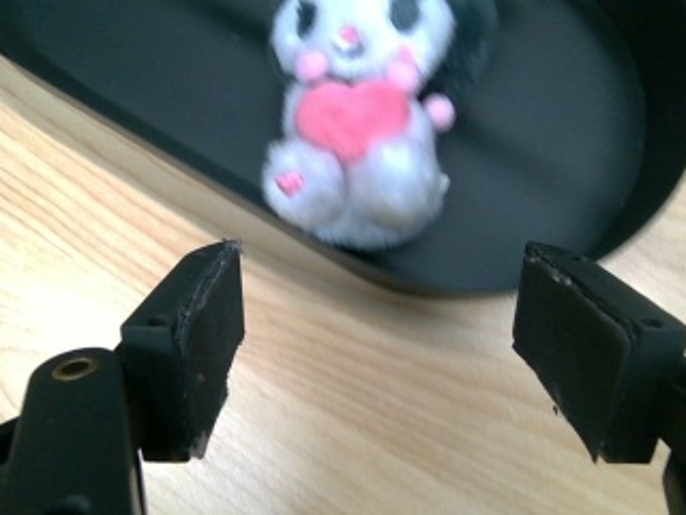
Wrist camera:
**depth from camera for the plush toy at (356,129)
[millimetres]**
Approx. 126 mm

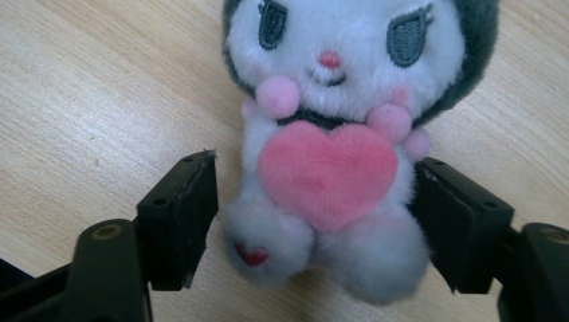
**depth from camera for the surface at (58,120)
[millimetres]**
Approx. 110 mm

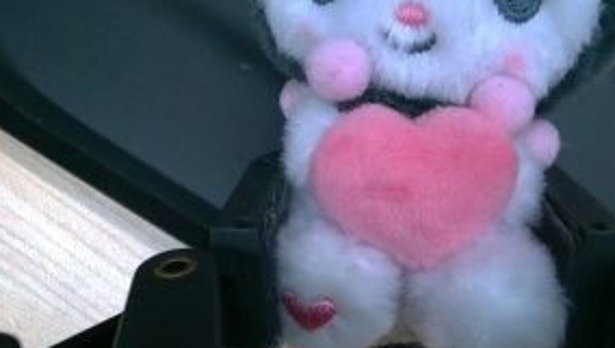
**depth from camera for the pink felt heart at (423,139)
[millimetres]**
Approx. 62 mm

